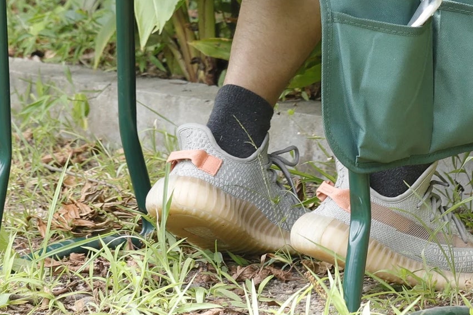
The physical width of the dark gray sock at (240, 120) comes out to 0.09 meters.
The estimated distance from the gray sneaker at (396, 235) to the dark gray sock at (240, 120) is 0.25 meters.
